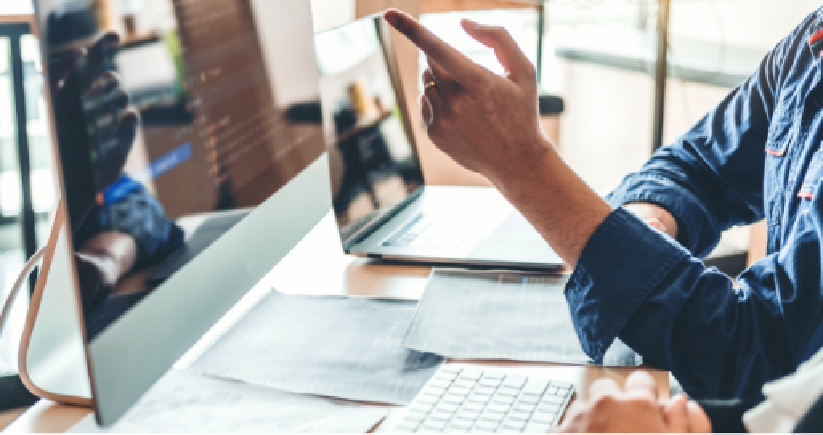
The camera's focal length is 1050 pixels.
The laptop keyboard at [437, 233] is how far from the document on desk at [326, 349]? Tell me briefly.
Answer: Around 30.6 cm.
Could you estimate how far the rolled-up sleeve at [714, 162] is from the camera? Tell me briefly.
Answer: Close to 121.5 cm.
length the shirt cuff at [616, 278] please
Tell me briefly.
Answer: 11.8 cm or so.
